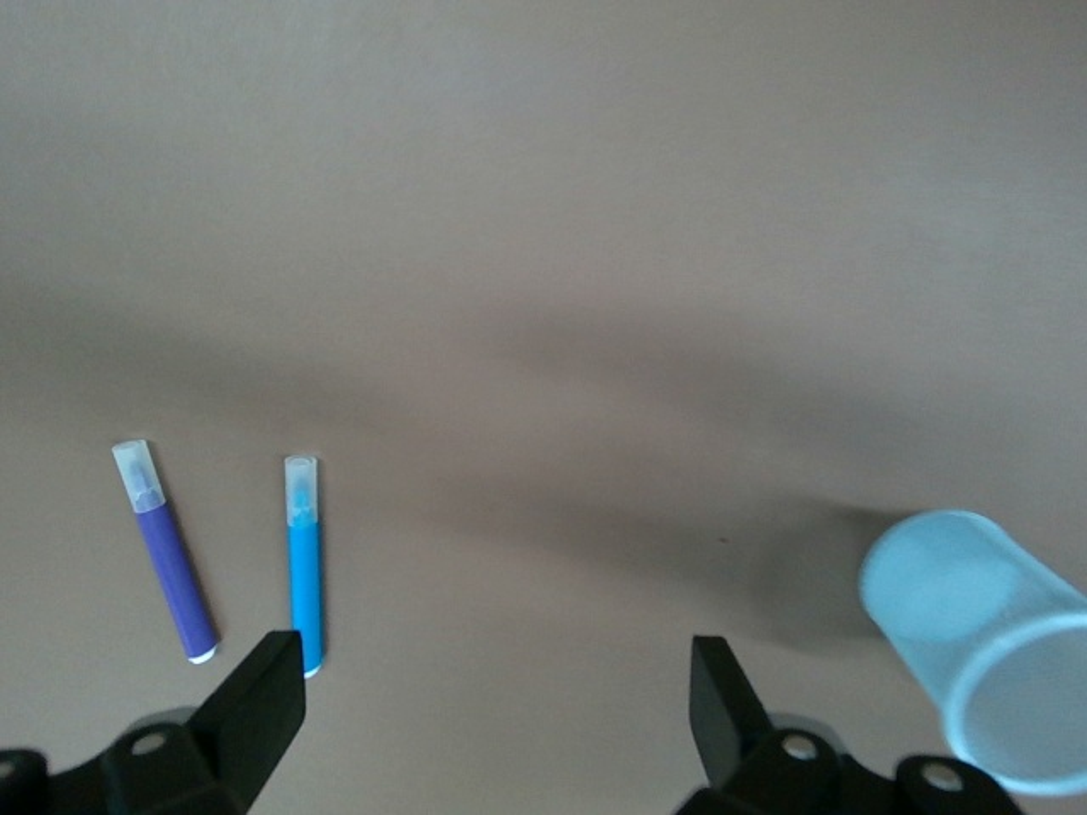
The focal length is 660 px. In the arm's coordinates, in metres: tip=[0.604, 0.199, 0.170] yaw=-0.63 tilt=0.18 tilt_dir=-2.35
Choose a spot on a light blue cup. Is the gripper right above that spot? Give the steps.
Light blue cup: pixel (987, 627)
Where the gripper would land: (531, 427)
Offset right in the picture ≈ 0.188 m
Offset up in the picture ≈ -0.060 m
Picture right, in the arm's axes = (cos(yaw), sin(yaw)) = (cos(-0.63), sin(-0.63)) = (0.808, -0.589)
Picture up, in the arm's axes = (-sin(yaw), cos(yaw)) = (0.589, 0.808)
Move = offset right × picture right + offset up × picture up = 0.188 × (0.808, -0.589) + (-0.060) × (0.589, 0.808) = (0.117, -0.159) m
Goal = tip + move = (0.604, 0.199) + (0.117, -0.159) = (0.721, 0.040) m
Distance to move = √(0.117² + (-0.159)²) = 0.197 m
Lined up (within 0.02 m)? 0.197 ≥ 0.02, so no
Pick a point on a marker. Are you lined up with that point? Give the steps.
Marker: pixel (133, 457)
Where the gripper would land: (531, 427)
Offset right in the picture ≈ -0.203 m
Offset up in the picture ≈ -0.013 m
Picture right, in the arm's axes = (cos(yaw), sin(yaw)) = (cos(-0.63), sin(-0.63)) = (0.808, -0.589)
Picture up, in the arm's axes = (-sin(yaw), cos(yaw)) = (0.589, 0.808)
Move = offset right × picture right + offset up × picture up = -0.203 × (0.808, -0.589) + (-0.013) × (0.589, 0.808) = (-0.172, 0.109) m
Goal = tip + move = (0.604, 0.199) + (-0.172, 0.109) = (0.432, 0.308) m
Distance to move = √((-0.172)² + 0.109²) = 0.204 m
Lined up (within 0.02 m)? 0.204 ≥ 0.02, so no
